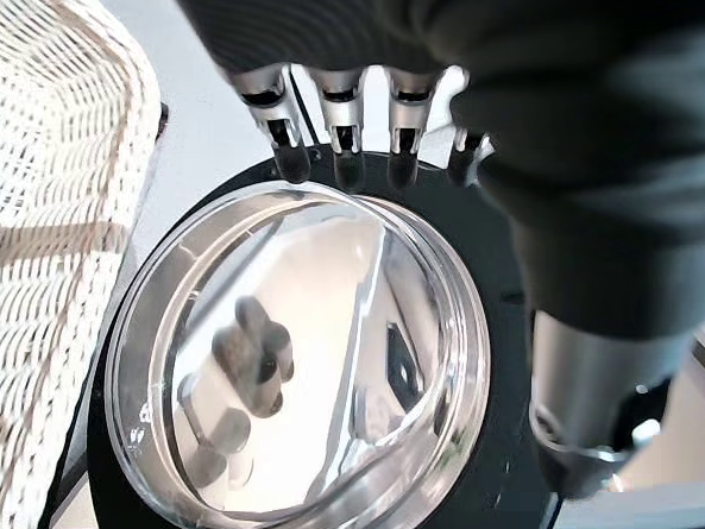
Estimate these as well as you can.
### What's the range from the camera to the spot at pixel x=144, y=153?
(A) 41.3cm
(B) 26.8cm
B

### What distance is the spot at pixel x=17, y=165 from the camera at?
(A) 44.2cm
(B) 27.3cm
B

### What's the camera's distance to the spot at pixel x=237, y=316?
(A) 18.4cm
(B) 8.8cm
(C) 12.8cm
(D) 26.6cm
D

### Guess how far the spot at pixel x=88, y=131 is from the lens.
(A) 45.8cm
(B) 29.3cm
(C) 18.7cm
(D) 12.0cm
B

### How far away does the spot at pixel x=572, y=246 sit from the point where this was shot?
(A) 2.4cm
(B) 1.5cm
(C) 3.8cm
(D) 6.1cm
D

### Which one's nearer, the spot at pixel x=152, y=113 or the spot at pixel x=341, y=183?
(A) the spot at pixel x=152, y=113
(B) the spot at pixel x=341, y=183
B

